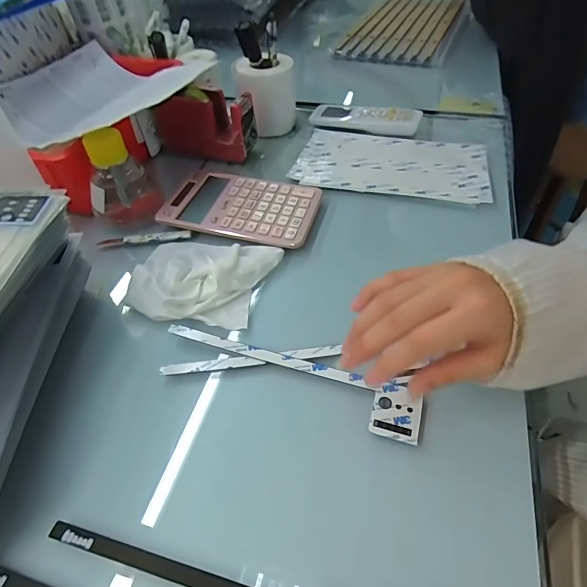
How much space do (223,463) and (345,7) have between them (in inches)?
63.57

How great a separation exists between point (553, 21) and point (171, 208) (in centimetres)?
101.6

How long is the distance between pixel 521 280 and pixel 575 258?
0.131 ft

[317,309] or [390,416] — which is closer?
[390,416]

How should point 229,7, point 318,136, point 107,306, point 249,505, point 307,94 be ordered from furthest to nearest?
point 307,94
point 229,7
point 318,136
point 107,306
point 249,505

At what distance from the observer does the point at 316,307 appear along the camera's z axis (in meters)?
0.536

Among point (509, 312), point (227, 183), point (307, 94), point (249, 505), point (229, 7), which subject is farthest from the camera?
point (307, 94)

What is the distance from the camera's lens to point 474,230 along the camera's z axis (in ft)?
1.624

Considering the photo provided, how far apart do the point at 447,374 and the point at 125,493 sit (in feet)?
0.802

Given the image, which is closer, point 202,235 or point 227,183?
point 202,235

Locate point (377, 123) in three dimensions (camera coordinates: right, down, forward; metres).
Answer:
(0.120, -0.241, 0.580)

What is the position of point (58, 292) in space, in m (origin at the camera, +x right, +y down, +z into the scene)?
(-0.210, -0.001, 0.365)

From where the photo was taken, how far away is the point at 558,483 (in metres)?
0.340

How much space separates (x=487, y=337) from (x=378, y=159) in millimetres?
360

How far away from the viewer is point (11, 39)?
0.571 m

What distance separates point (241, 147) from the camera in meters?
0.546

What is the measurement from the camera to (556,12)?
0.912 meters

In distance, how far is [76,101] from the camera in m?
0.594

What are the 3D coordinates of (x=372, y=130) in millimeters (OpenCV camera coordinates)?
(113, -234, 584)

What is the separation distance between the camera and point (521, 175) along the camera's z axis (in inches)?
54.00

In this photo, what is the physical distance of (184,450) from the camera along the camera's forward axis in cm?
32.2

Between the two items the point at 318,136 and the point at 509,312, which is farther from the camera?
the point at 318,136

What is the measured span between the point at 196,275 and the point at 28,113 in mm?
385
